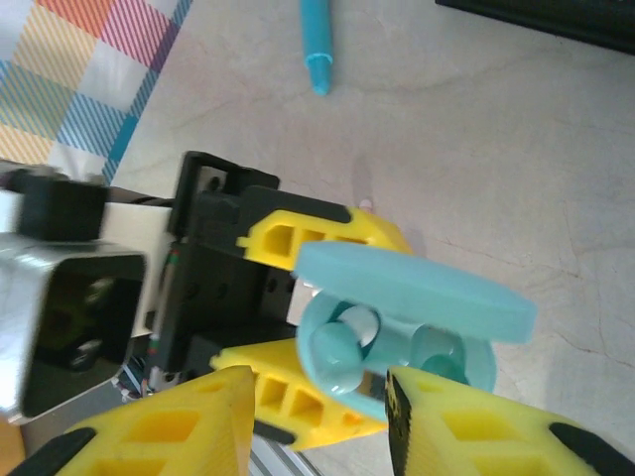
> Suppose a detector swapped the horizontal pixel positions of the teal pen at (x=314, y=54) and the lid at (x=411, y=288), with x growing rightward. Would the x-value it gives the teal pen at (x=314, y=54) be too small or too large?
too large
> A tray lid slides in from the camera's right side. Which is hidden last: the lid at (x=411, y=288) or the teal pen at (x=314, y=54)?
the teal pen
